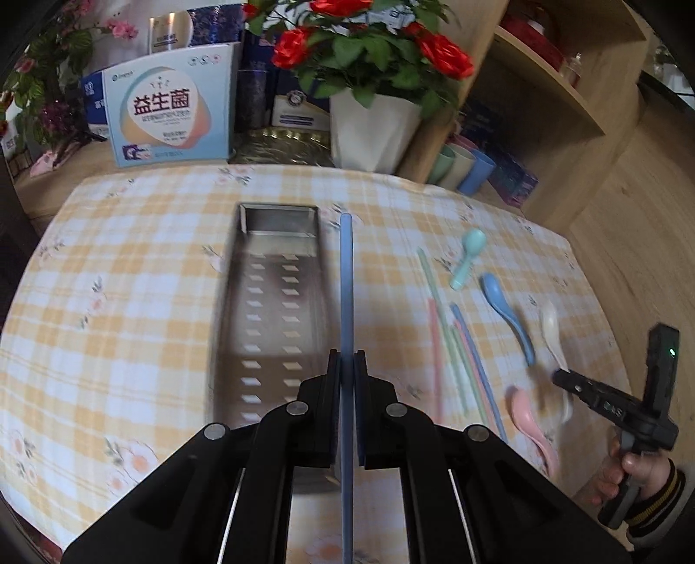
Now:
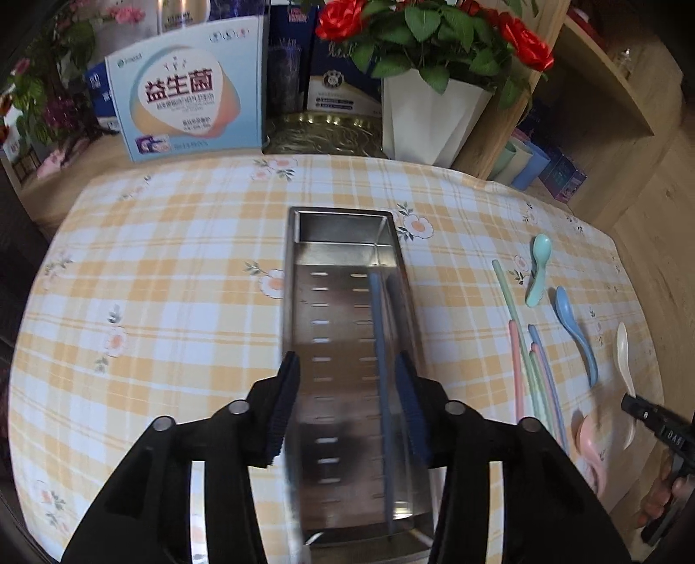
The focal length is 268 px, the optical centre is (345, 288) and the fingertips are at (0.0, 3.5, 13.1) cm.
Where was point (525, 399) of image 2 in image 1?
[445, 367]
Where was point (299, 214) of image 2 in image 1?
[245, 209]
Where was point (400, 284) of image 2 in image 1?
[319, 264]
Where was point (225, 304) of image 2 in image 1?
[183, 275]
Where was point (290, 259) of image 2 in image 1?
[232, 240]
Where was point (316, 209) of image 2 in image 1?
[258, 205]
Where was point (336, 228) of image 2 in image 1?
[274, 220]
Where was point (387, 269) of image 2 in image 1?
[311, 251]
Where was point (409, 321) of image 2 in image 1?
[324, 293]
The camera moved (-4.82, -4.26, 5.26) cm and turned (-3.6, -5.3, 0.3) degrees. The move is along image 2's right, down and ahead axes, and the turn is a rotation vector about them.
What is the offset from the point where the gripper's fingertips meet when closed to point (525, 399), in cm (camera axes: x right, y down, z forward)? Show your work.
Match in image 1: (445, 367)
Lens distortion: too large to triangulate
Depth ≈ 20.8 cm
Right of the camera ≈ 18.1 cm
Down from the camera ≈ 11.2 cm
Offset = (right, down, depth) - fingertips = (18.1, 11.2, 20.8) - (0.0, 3.5, 13.1) = (18.1, 7.7, 7.7) cm
If I closed now, would that point be between the fingertips? no
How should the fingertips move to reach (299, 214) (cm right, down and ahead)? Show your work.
Match in image 1: (245, 209)
Lens distortion: too large to triangulate
Depth ≈ 23.4 cm
Right of the camera ≈ -4.2 cm
Down from the camera ≈ -6.7 cm
Offset = (right, down, depth) - fingertips = (-4.2, -6.7, 23.4) - (0.0, 3.5, 13.1) = (-4.2, -10.2, 10.3) cm
If I closed now, would that point be between the fingertips? no
